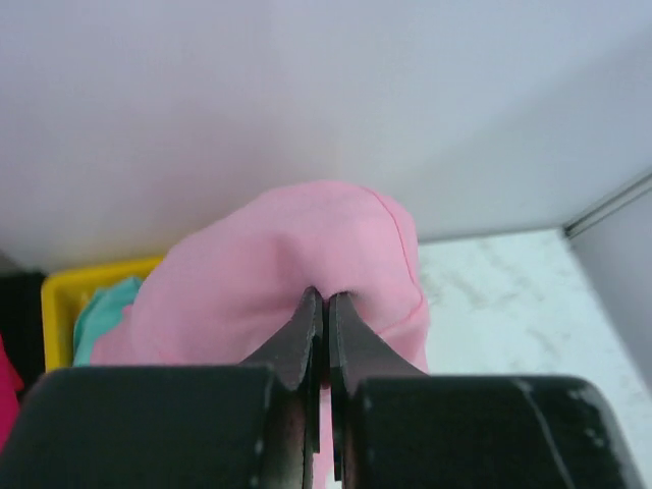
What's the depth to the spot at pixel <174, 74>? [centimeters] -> 28.0 centimeters
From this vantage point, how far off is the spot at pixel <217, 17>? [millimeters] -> 252 millimeters
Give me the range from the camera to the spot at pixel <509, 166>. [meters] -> 0.533 meters
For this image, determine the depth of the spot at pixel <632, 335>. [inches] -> 29.2 inches
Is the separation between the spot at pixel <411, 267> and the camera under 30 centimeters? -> yes
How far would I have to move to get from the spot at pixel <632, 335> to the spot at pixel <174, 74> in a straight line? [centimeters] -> 86.8 centimeters
